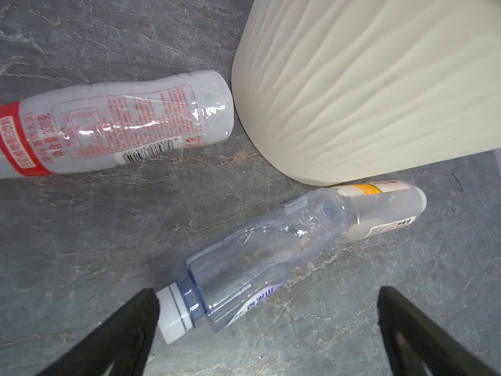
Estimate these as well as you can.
For the red label at (19, 153) to end up at the blue-labelled bottle at (240, 269), does it shift right or left?
=> right
Should the gripper be moved down or up in the picture so that it moves toward the red label at (19, 153)?
=> up
Which direction in the image, down or up, should the blue-labelled bottle at (240, 269) be moved toward the red label at (19, 153)?
=> up
